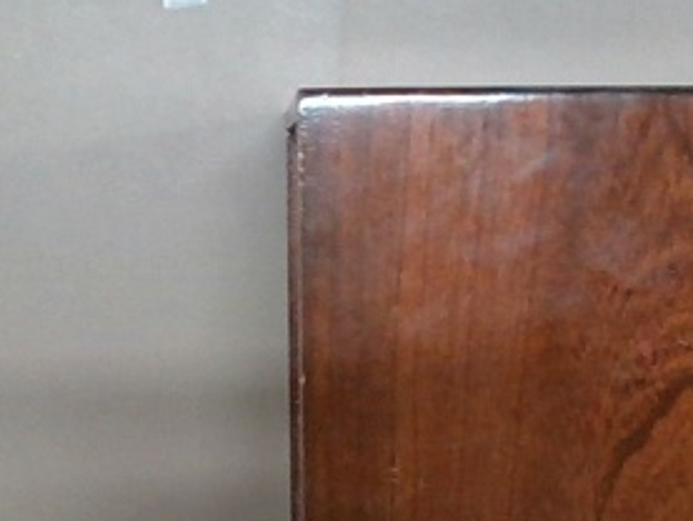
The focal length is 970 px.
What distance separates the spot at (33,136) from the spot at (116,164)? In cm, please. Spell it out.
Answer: Five centimetres
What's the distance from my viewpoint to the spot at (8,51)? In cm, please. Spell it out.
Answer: Fifty-six centimetres
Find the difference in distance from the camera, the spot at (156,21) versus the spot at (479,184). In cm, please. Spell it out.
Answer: Eighteen centimetres
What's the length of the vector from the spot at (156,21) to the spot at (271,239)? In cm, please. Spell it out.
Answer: Fourteen centimetres
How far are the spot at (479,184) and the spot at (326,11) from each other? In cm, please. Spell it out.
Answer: Twenty-three centimetres
